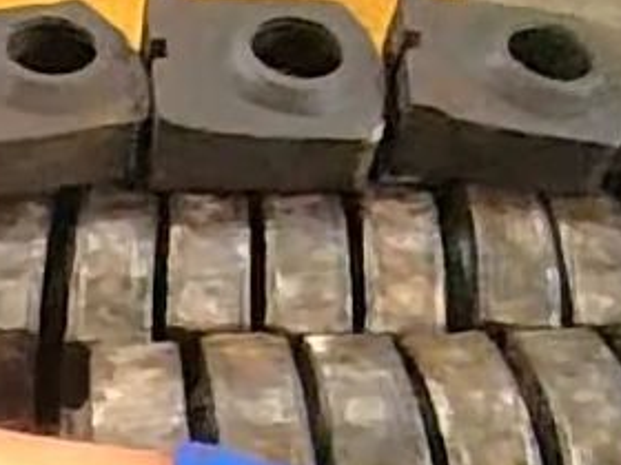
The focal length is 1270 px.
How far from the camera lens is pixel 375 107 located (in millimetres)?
993

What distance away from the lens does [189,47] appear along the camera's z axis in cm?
100.5

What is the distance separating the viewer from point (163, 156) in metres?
0.979

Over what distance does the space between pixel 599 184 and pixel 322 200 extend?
0.733 feet

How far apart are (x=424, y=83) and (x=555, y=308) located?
19.8cm

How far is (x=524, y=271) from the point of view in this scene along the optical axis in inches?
38.98

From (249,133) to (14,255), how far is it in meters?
0.202

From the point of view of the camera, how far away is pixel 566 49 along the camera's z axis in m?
1.056

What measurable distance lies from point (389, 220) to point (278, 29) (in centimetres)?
17.9

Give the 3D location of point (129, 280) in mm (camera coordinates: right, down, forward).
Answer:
(-131, 35, 915)

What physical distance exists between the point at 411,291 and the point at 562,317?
0.115 metres

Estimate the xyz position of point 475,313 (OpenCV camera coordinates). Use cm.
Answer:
(12.1, 6.0, 96.1)

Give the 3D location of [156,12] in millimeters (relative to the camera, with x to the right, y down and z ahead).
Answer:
(-125, -179, 1028)

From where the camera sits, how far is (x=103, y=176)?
0.995 m

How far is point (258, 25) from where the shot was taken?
3.380ft

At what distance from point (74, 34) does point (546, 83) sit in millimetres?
380

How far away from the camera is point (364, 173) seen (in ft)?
3.312

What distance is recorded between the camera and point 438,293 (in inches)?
37.95
